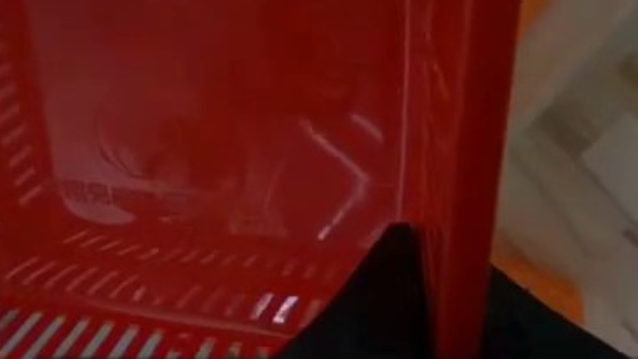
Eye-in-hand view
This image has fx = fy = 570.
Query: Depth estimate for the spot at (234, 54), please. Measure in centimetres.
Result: 16.7 cm
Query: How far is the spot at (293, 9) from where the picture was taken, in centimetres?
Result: 15.9 cm
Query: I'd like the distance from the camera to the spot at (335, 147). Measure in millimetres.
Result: 170 mm
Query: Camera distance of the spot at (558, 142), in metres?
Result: 0.346 m
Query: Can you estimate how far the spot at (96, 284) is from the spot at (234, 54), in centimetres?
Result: 8.6 cm
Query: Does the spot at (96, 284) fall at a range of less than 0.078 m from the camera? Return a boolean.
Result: false
